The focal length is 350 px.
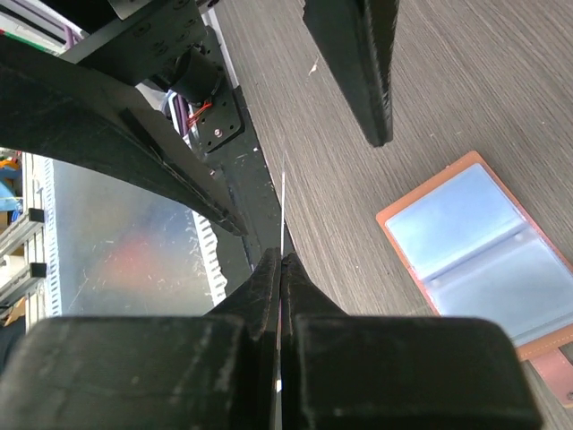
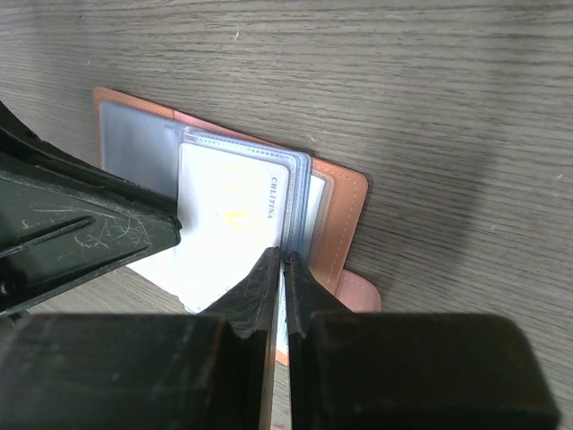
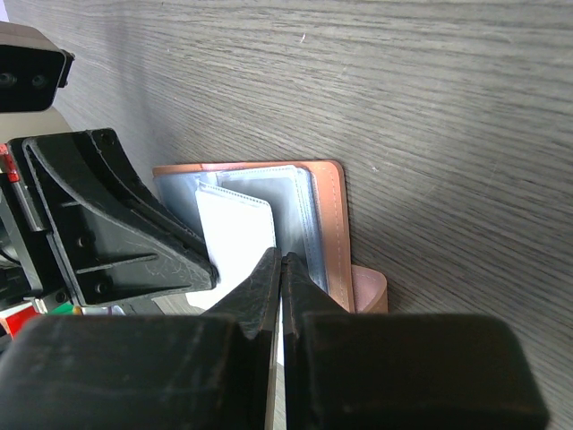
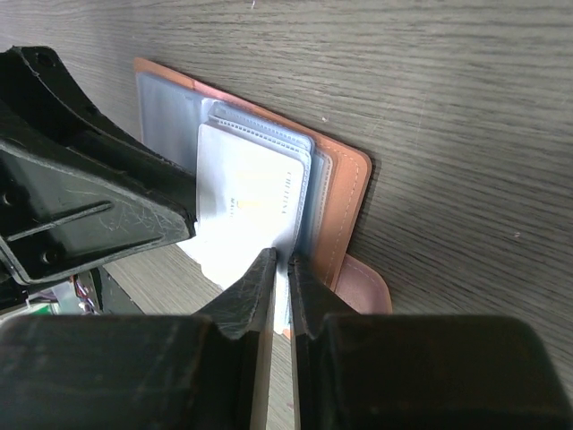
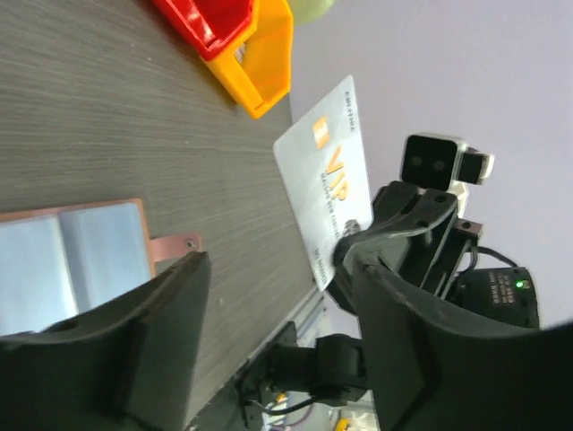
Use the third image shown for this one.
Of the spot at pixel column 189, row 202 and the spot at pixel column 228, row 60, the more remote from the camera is the spot at pixel column 189, row 202.
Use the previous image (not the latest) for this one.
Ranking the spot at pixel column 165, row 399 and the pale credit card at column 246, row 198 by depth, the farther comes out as the pale credit card at column 246, row 198.
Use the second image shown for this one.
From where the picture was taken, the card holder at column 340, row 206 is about 5.3 inches away.
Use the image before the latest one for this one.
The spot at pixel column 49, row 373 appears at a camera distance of 1.2 inches.
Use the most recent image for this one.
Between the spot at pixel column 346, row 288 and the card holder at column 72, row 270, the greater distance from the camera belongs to the card holder at column 72, row 270.
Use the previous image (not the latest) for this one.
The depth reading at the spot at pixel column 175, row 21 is 6.6 inches.
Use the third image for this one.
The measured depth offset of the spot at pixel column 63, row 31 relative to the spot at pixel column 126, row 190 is 4.7 inches.
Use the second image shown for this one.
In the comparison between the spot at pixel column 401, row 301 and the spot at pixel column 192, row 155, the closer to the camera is the spot at pixel column 401, row 301.
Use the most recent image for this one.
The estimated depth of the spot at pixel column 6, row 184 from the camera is 8.6 inches.
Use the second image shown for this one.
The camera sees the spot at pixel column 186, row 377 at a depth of 1.2 inches.
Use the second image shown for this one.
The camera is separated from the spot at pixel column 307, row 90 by 5.2 inches.
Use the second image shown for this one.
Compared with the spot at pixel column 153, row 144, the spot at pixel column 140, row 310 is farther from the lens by 2.6 inches.
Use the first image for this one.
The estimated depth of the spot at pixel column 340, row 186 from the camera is 14.5 inches.
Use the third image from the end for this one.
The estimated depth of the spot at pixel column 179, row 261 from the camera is 7.5 inches.
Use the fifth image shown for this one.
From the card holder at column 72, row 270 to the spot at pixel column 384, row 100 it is 24.7 inches.
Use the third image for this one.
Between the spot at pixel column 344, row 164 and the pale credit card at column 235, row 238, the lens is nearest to the spot at pixel column 344, row 164.
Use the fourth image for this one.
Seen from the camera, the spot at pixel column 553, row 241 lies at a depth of 3.4 inches.
